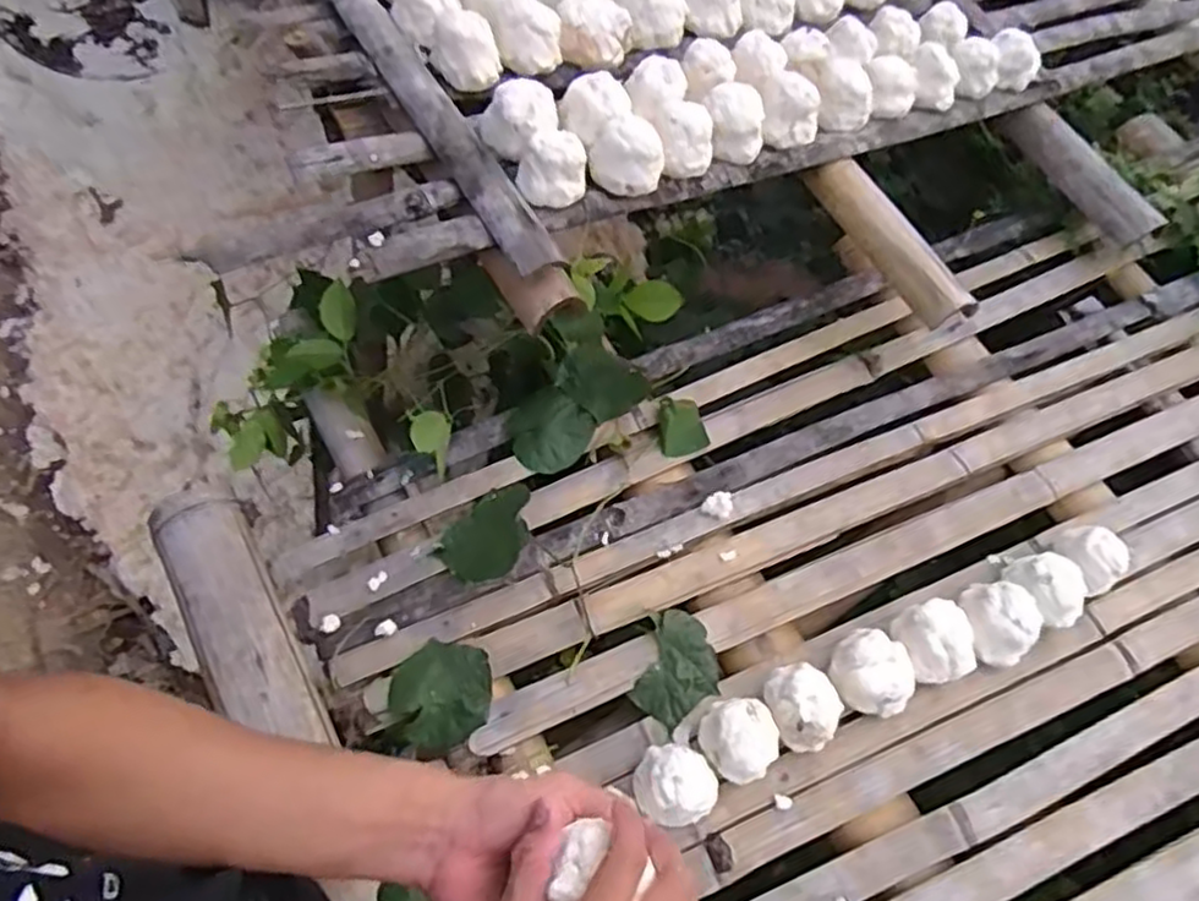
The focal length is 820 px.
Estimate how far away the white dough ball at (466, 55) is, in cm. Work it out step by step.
Edges: (466, 9), (466, 93)
Actual size ≈ 8.6 cm
Size in the image = 93 − 9 = 84 px
Depth = focal length × actual size / size in the image = 820 × 8.6 / 84 = 84.0 cm
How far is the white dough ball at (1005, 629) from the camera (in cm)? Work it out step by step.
Edges: (979, 583), (1011, 666)
Actual size ≈ 8.8 cm
Size in the image = √((1011 − 979)² + (666 − 583)²) = 89 px
Depth = focal length × actual size / size in the image = 820 × 8.8 / 89 = 81.1 cm
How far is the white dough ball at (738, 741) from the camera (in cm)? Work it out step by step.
Edges: (738, 698), (738, 785)
Actual size ≈ 7.9 cm
Size in the image = 785 − 698 = 87 px
Depth = focal length × actual size / size in the image = 820 × 7.9 / 87 = 74.5 cm
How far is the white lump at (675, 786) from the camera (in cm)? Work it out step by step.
Edges: (632, 783), (719, 783)
Actual size ≈ 7.6 cm
Size in the image = 719 − 632 = 87 px
Depth = focal length × actual size / size in the image = 820 × 7.6 / 87 = 71.6 cm
